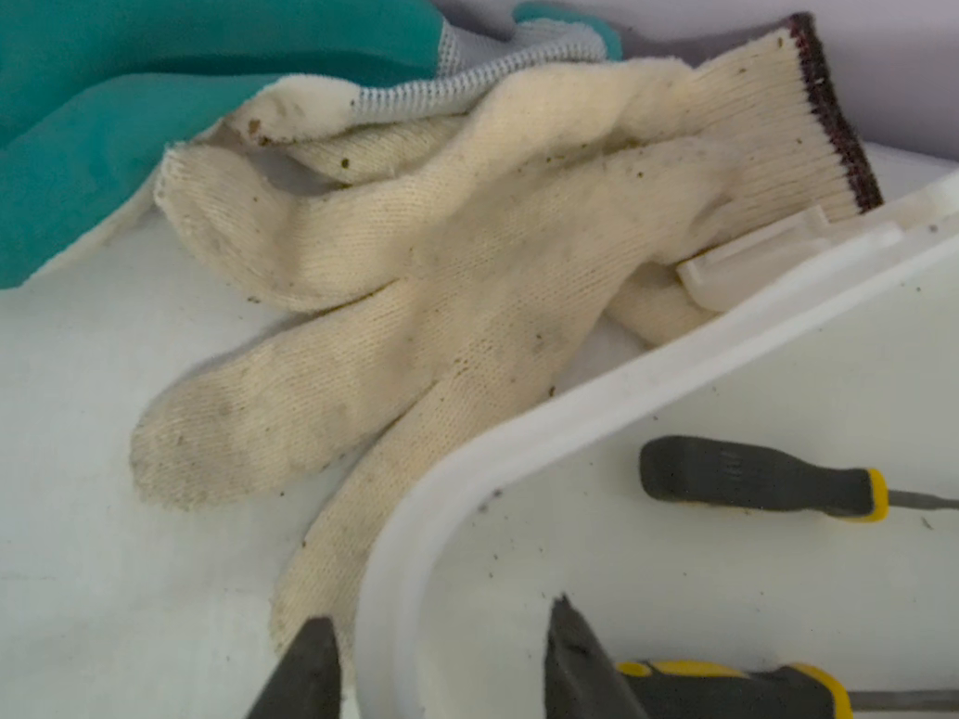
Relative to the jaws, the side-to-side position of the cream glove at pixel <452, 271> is 0.3 cm to the right.
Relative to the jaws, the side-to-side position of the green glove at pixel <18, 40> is 10.0 cm to the left.
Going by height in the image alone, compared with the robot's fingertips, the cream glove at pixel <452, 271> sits higher.
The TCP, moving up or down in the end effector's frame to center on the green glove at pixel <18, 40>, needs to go 7.2 cm up.
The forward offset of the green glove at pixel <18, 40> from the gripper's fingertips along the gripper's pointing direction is 9.4 cm.
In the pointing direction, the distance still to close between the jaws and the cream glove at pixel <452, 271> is 8.4 cm.
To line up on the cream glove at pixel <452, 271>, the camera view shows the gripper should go up.
